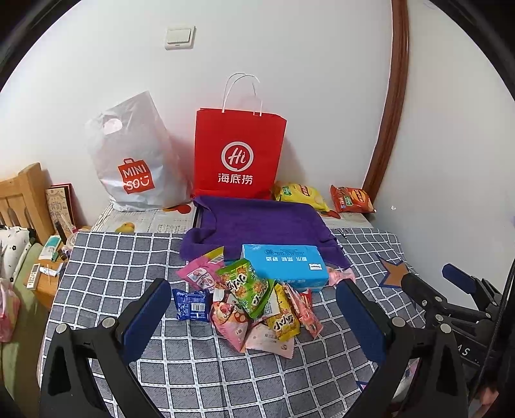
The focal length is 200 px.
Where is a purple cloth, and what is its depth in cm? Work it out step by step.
Location: (233, 222)
Endpoints: (194, 228), (332, 235)
Size in pixels = sqrt((332 - 194)**2 + (235 - 228)**2) = 138 px
Actual size ~ 34.5 cm
Distance from the camera = focal length * actual size / size in pixels = 200 * 34.5 / 138 = 50.0 cm
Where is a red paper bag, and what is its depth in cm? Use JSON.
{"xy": [238, 145], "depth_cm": 48.4}
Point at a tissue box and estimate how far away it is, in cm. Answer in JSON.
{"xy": [299, 266], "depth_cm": 34.5}
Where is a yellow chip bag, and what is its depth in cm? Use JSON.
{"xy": [285, 324], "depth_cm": 26.3}
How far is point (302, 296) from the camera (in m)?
0.33
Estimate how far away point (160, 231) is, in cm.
44.7
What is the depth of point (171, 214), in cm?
51.0
